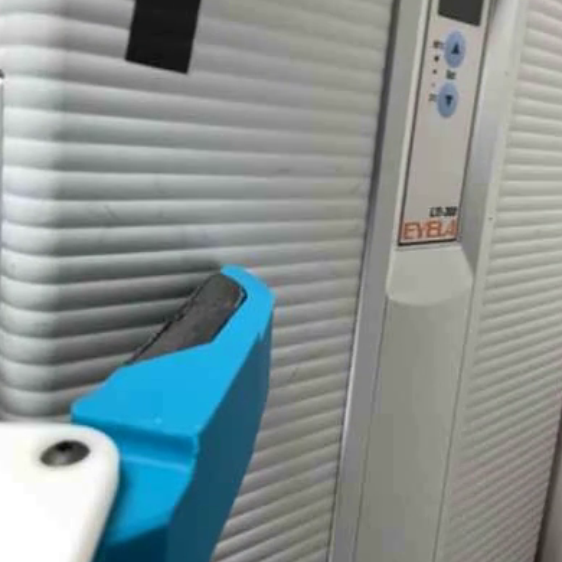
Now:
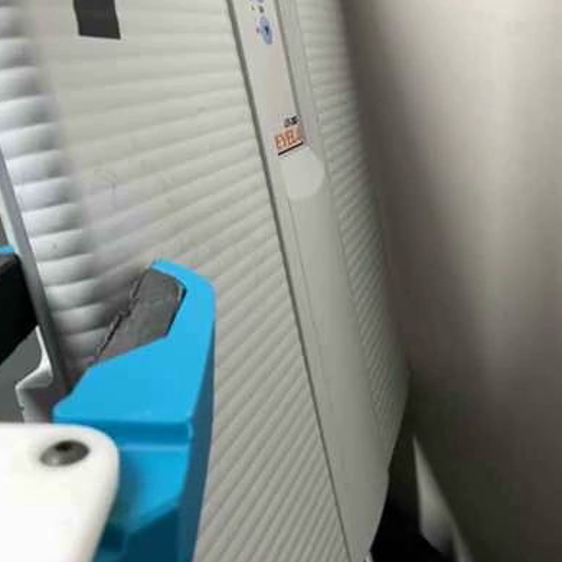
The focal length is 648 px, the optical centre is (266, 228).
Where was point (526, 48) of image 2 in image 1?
out of view
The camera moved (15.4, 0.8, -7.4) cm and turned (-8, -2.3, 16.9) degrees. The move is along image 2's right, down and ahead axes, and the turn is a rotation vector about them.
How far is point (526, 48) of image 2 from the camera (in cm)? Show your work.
Same point in image 1: out of view, so can't triangulate
Depth by eye ≈ 28.9 cm
